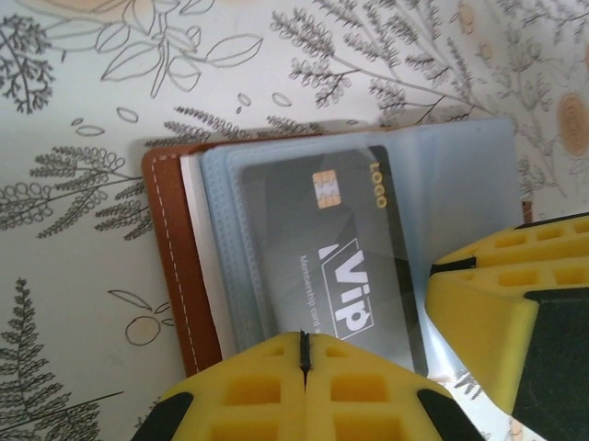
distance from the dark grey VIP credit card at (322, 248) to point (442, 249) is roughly 5.3 cm
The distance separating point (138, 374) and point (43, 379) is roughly 2.1 cm.
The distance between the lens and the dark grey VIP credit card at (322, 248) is 11.1 cm.
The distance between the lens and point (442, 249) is 13.5 cm.
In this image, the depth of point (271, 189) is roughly 10.3 cm.
